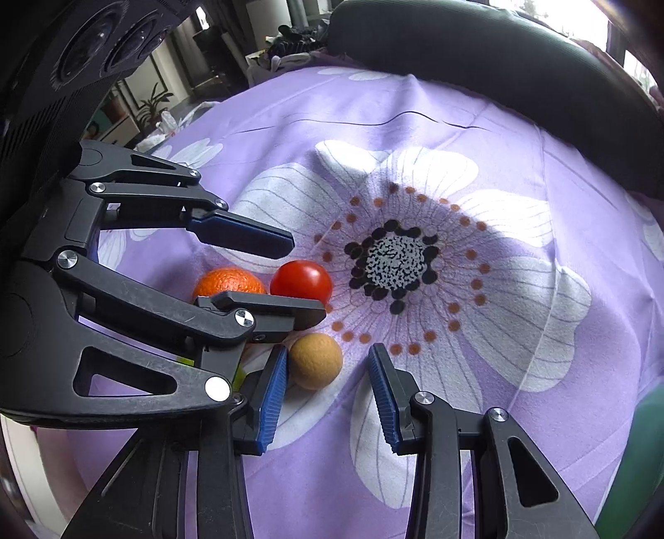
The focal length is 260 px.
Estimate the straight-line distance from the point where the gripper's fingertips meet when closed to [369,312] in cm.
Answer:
2.9

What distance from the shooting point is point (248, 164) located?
0.213 m

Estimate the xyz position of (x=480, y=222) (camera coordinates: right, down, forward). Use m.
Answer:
(0.082, -0.034, 0.121)

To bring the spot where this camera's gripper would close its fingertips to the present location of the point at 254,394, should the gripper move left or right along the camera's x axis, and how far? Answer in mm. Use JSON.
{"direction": "left", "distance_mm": 28}

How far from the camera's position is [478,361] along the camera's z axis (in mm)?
106

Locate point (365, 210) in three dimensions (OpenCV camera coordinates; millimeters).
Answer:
(20, -43, 143)

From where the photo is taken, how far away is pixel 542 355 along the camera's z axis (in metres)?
0.091

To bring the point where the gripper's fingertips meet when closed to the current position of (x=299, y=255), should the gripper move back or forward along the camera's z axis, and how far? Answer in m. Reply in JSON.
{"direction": "forward", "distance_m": 0.023}

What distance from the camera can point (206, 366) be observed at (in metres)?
0.065

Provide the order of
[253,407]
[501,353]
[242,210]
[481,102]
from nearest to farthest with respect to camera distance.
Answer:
[253,407] < [501,353] < [242,210] < [481,102]

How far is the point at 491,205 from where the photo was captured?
5.21 inches

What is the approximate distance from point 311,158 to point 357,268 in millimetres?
88

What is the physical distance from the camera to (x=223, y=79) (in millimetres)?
897

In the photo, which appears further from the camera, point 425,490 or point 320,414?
point 320,414

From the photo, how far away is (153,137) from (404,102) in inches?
30.31

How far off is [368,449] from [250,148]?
0.273m

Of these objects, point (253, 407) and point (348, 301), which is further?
point (348, 301)

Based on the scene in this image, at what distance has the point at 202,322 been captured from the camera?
2.64 inches

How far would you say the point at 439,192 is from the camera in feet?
0.448

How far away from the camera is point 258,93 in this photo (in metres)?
0.328

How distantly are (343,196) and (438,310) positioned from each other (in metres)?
0.087

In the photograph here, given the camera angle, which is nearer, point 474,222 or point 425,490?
point 425,490

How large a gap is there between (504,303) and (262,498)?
0.511ft

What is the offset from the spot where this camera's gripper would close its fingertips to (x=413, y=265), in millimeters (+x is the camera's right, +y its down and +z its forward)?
(43, -46, 0)

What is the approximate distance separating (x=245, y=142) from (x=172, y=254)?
167 mm

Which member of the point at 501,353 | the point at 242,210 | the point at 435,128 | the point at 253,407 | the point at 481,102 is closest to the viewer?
the point at 253,407

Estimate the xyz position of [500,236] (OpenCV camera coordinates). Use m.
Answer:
(0.092, -0.026, 0.115)
